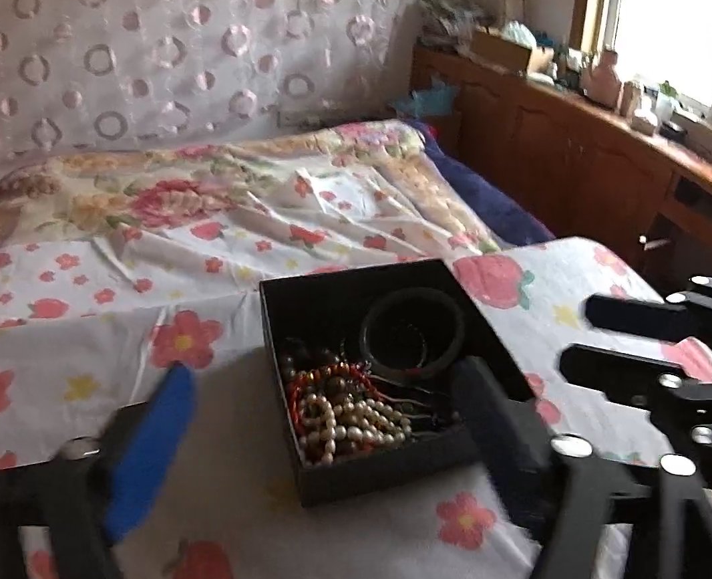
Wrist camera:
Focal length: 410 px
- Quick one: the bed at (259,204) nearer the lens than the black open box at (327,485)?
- No
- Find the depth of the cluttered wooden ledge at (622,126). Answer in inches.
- 43.7 in from the camera.
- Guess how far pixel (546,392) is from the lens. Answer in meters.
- It's about 0.272 m away.
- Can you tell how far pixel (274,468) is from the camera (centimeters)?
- 21.6 cm from the camera.
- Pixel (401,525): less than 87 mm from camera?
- No
